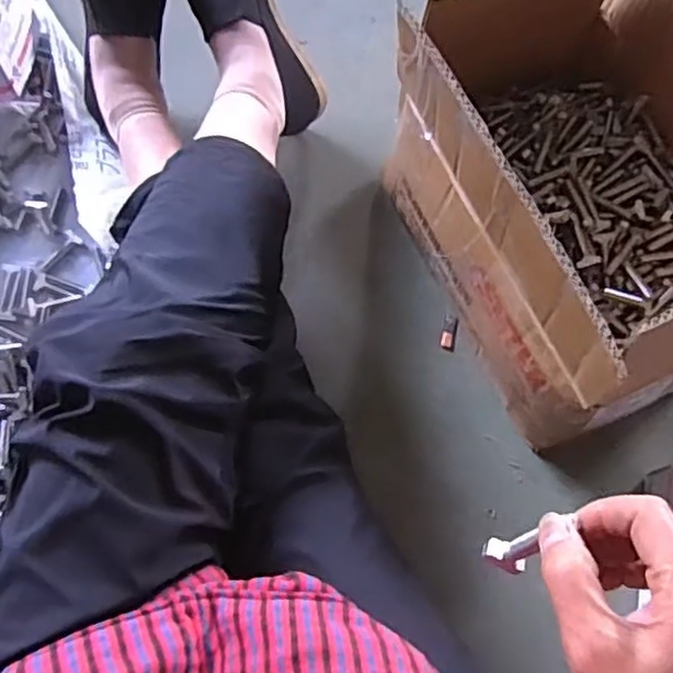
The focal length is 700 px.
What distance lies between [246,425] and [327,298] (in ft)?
0.951

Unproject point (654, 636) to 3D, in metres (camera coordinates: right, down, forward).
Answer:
(0.120, 0.113, 0.256)

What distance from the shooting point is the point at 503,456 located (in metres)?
0.690

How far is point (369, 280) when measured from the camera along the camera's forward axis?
2.504ft

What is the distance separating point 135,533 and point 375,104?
585mm

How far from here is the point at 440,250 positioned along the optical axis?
670mm

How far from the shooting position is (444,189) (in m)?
0.625

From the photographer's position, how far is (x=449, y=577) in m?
0.646

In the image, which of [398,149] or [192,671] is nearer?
[192,671]

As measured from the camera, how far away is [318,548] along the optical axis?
43.9cm

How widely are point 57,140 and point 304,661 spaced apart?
668mm

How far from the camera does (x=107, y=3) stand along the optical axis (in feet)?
2.270

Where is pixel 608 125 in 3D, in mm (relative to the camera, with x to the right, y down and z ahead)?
(265, -203, 669)

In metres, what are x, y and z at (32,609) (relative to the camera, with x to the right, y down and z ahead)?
(-0.160, 0.145, 0.374)

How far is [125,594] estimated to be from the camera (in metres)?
0.382

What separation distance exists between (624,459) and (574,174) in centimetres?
28.5

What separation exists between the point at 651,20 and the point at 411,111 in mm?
234

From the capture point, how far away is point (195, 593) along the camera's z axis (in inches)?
15.52

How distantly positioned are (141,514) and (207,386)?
8.9 cm

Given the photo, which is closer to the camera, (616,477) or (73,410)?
(73,410)
